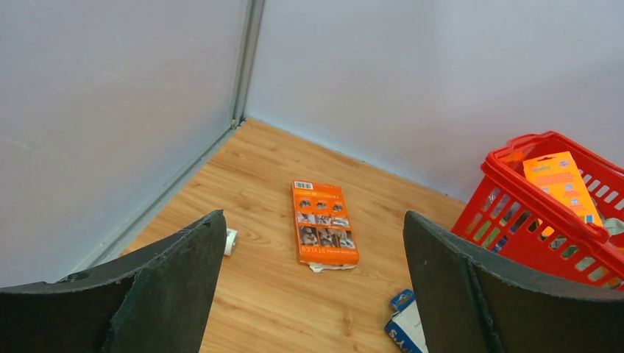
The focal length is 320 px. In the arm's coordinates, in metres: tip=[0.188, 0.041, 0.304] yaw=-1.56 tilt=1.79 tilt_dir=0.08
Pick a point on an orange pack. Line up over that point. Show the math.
Orange pack: at (326, 243)
Where the gripper would land: below the image
Offset right in the image ≈ 0.097 m
Offset up in the image ≈ 0.235 m
Image right, in the arm's axes = (cos(yaw), sin(yaw)) = (cos(-1.56), sin(-1.56)) = (0.011, -1.000)
Image up, in the arm's axes = (-sin(yaw), cos(yaw)) = (1.000, 0.011)
Move = offset right * image right + offset up * image up = 0.097 * (0.011, -1.000) + 0.235 * (1.000, 0.011) = (0.236, -0.094) m
Target = tip + move = (0.188, 0.041) + (0.236, -0.094) = (0.424, -0.053) m
Length of the move = sqrt(0.236^2 + (-0.094)^2) = 0.254 m
Lined up before moving (within 0.02 m)? 0.254 >= 0.02, so no
